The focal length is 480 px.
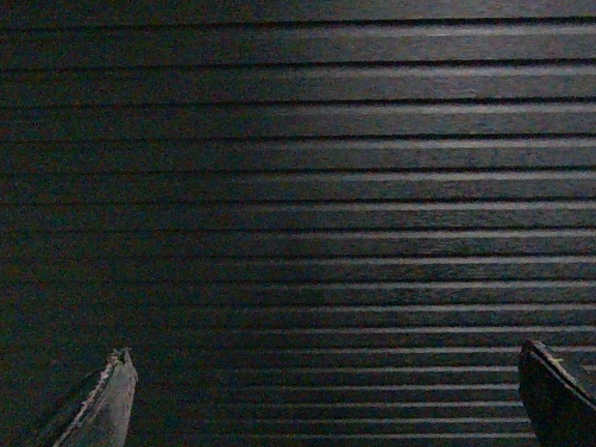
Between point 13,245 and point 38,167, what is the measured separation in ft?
0.233

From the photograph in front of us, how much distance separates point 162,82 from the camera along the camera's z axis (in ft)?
0.987

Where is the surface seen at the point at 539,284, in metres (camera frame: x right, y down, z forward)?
(0.187, 0.048, 0.377)

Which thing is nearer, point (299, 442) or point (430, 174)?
point (430, 174)

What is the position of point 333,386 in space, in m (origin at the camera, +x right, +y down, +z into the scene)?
(0.032, 0.148, 0.429)

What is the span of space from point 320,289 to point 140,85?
195mm

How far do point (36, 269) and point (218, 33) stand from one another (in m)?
0.224

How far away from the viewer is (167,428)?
1.463 ft

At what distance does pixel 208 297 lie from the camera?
0.376 m

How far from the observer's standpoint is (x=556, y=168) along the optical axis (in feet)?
1.102

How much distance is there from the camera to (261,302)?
37.9 centimetres

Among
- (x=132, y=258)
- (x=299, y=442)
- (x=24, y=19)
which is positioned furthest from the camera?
(x=299, y=442)

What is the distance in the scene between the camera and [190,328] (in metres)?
0.390

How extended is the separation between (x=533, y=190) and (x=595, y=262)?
0.085 m

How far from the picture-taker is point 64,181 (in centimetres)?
32.8

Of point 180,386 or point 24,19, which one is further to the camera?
point 180,386

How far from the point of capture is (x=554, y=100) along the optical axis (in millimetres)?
314

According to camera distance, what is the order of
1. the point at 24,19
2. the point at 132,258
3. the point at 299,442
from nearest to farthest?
the point at 24,19 → the point at 132,258 → the point at 299,442

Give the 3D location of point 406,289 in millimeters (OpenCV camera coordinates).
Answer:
(84, 52, 377)

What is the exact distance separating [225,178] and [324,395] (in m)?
0.227

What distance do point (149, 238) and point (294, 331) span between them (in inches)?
5.48

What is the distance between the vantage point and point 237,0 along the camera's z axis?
27.9 cm

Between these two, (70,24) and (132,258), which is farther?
(132,258)
